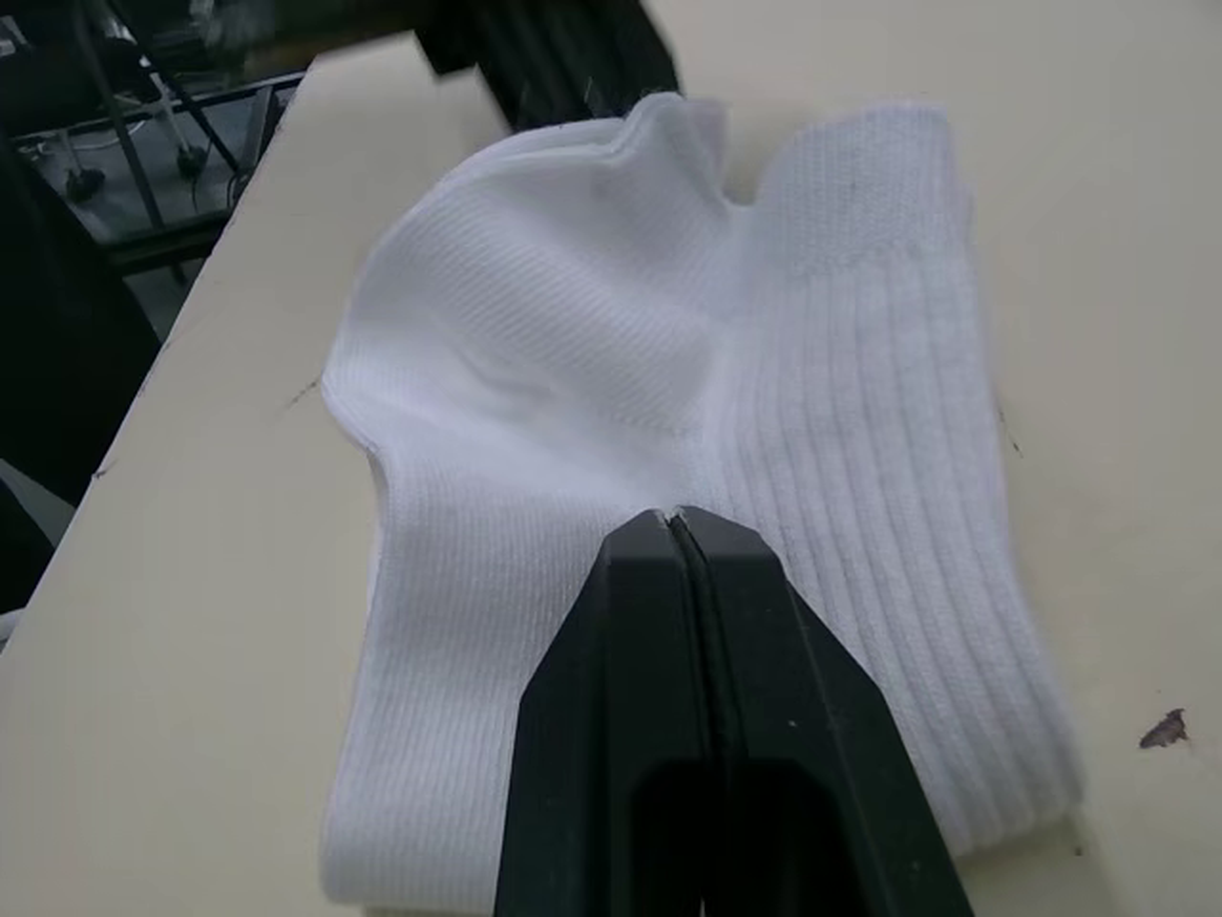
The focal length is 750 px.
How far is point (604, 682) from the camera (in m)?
0.061
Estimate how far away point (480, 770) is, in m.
0.083
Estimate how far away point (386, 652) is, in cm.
9.0
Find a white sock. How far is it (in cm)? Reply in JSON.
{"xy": [583, 342], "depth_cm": 11.6}
